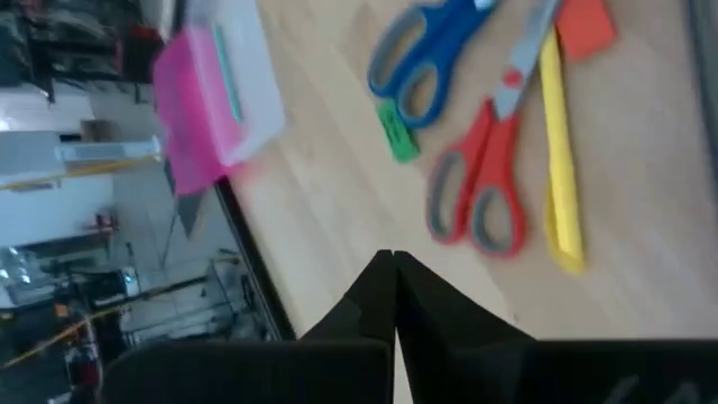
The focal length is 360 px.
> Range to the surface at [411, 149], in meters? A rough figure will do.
0.27 meters
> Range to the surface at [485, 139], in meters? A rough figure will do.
0.22 meters
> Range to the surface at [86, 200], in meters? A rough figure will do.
4.61 meters
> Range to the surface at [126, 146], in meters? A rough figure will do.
3.93 meters
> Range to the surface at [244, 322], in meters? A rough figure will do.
2.79 meters
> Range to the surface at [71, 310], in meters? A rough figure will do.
2.45 meters
